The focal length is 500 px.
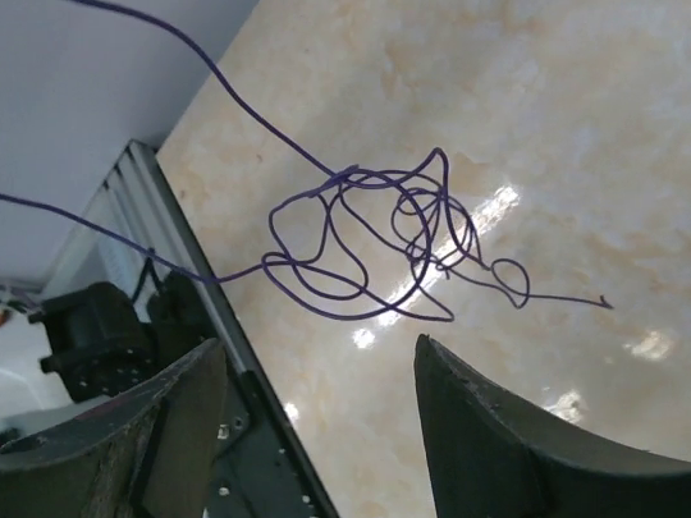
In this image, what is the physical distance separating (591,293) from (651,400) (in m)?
0.068

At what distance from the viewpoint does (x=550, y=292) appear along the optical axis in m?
0.319

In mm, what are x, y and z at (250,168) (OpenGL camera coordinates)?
(-96, 90, -503)

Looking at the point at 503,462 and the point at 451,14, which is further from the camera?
the point at 451,14

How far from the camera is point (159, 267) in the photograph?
0.559 meters

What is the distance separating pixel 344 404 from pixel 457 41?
294 millimetres

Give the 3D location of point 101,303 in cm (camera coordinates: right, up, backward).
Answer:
(-19.7, -3.6, -39.8)

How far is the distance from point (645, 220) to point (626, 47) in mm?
111

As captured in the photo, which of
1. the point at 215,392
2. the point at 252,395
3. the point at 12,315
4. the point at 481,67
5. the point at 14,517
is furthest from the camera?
the point at 12,315

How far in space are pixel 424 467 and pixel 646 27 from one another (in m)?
0.317

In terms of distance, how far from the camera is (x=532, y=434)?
0.261 feet

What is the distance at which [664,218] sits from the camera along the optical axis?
0.952 ft

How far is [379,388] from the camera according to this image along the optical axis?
0.380 m

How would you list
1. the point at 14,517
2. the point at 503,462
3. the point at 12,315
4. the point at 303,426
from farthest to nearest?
the point at 12,315 > the point at 303,426 > the point at 503,462 > the point at 14,517

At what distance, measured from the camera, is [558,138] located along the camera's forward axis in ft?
1.092

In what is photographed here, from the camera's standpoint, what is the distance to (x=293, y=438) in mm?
422

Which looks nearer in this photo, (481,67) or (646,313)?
(646,313)

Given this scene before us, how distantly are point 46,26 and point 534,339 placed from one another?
21.20 inches

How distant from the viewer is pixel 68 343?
14.69 inches

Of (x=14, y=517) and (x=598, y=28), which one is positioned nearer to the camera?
(x=14, y=517)

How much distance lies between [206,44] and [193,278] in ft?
0.939

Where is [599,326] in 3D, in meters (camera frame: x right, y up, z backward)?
(0.152, -0.041, -0.300)

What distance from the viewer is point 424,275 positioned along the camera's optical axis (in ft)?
1.225
